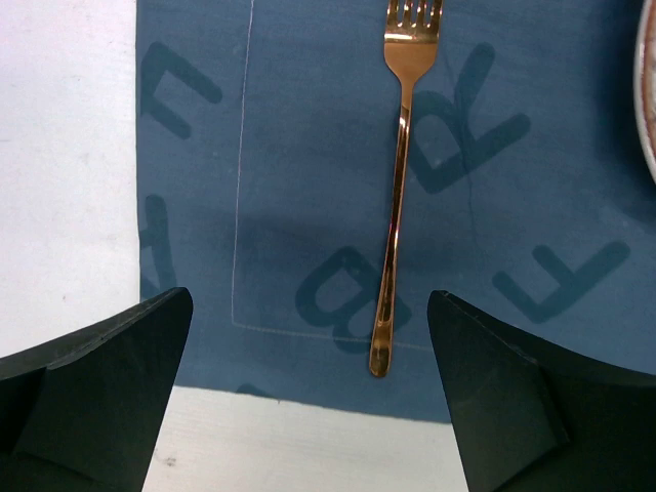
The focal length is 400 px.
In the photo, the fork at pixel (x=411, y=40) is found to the right of the gripper.
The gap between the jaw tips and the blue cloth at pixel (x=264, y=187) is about 7.1cm.
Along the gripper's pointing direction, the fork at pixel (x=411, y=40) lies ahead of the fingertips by 10.0cm.
